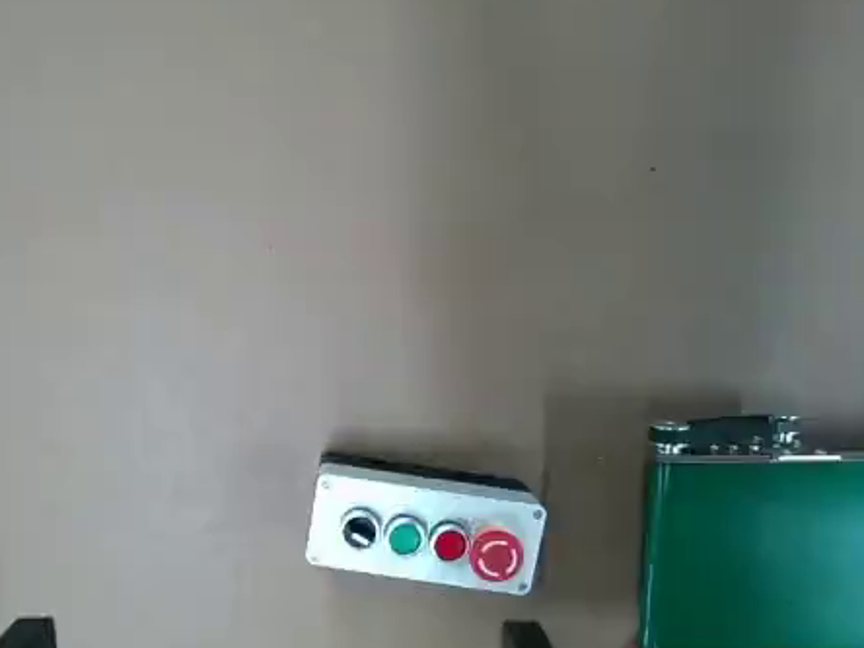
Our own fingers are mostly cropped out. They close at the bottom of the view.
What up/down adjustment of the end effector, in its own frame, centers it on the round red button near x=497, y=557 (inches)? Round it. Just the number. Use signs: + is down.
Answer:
5
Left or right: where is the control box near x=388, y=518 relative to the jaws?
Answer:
right
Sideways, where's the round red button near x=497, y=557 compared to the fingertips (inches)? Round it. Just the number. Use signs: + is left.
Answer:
-5
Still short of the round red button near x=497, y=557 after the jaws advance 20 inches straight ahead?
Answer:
nope
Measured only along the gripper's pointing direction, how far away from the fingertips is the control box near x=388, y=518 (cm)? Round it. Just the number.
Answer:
39
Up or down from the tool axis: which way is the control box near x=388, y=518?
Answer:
down
